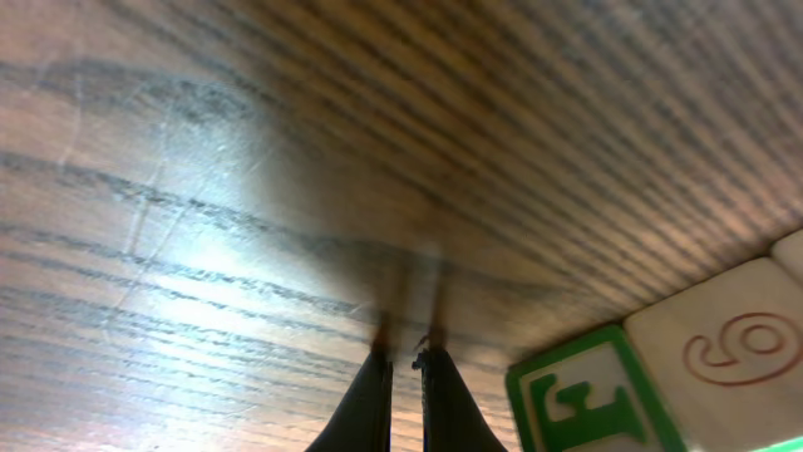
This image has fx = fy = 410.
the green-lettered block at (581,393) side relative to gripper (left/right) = Right.
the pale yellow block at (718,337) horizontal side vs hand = Right.
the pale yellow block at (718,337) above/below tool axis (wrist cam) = 22mm up.
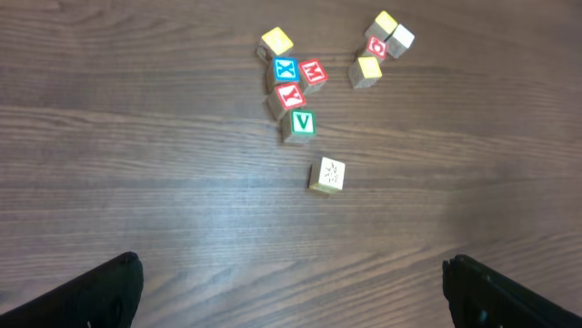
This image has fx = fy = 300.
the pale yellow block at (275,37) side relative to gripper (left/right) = Left.
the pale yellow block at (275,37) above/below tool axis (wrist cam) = 53mm up.
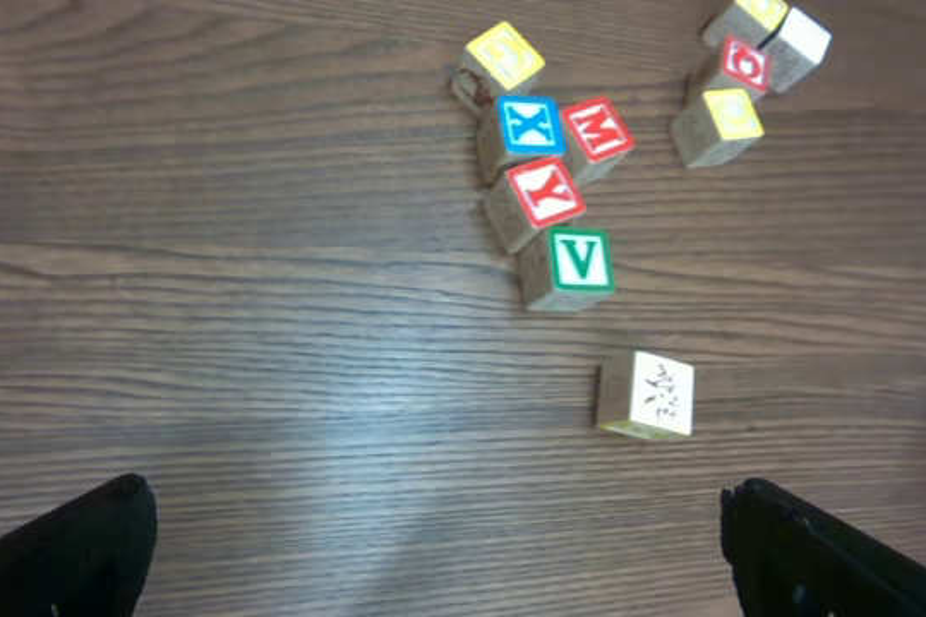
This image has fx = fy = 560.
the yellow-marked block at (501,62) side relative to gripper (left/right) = Right.
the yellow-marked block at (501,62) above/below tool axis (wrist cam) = 62mm up.
